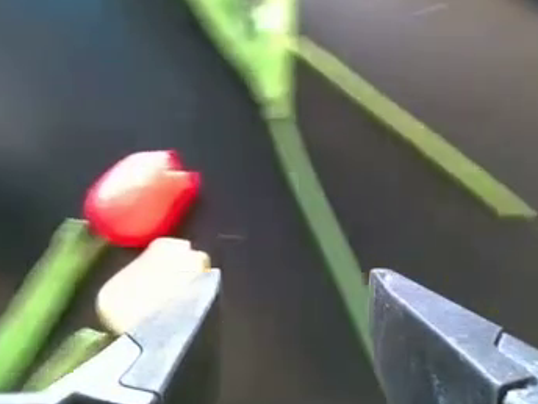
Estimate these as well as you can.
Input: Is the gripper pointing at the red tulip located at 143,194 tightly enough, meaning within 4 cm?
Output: no
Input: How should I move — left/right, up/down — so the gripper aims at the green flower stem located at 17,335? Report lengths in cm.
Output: Adjust 11 cm left and 7 cm down.
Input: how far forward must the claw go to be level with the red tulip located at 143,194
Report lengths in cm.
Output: Roughly 11 cm.
